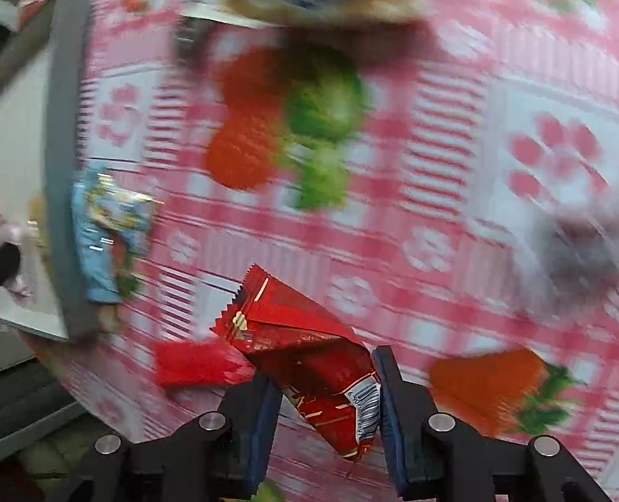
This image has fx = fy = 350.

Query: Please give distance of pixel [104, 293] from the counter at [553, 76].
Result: 281 mm
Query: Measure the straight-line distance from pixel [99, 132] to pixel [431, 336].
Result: 236 mm
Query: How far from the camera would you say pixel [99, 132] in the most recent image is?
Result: 200 mm
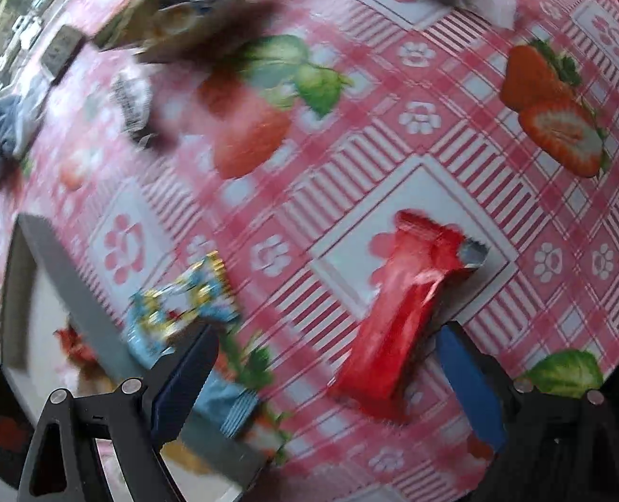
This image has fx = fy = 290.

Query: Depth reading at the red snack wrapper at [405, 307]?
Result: 123 mm
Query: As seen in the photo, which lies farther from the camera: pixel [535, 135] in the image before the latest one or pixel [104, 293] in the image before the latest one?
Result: pixel [104, 293] in the image before the latest one
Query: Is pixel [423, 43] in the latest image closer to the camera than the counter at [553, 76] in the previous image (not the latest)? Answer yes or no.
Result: no
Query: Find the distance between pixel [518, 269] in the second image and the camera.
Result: 120 mm
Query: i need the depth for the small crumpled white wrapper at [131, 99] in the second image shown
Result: 168 mm
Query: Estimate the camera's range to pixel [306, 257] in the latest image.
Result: 144 mm
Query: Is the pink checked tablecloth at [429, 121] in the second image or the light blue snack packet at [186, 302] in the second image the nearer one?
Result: the pink checked tablecloth
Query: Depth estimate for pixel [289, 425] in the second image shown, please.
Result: 146 mm
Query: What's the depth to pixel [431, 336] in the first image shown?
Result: 138 mm
